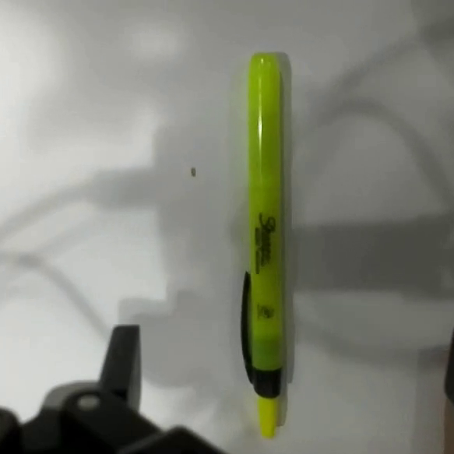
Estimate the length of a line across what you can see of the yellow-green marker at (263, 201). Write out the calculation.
Real size ≈ 15.7 cm
Endpoints: (263, 54), (263, 436)
Size in pixels = 436 − 54 = 382 px
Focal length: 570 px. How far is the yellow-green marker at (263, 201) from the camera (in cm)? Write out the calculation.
Distance = focal length × real size ÷ size in pixels = 570 × 15.7 ÷ 382 = 23.4 cm
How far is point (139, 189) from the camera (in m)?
0.225
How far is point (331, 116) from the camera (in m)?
0.218
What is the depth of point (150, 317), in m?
0.242
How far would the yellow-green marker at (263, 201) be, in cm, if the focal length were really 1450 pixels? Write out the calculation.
Distance = focal length × real size ÷ size in pixels = 1450 × 15.7 ÷ 382 = 59.6 cm
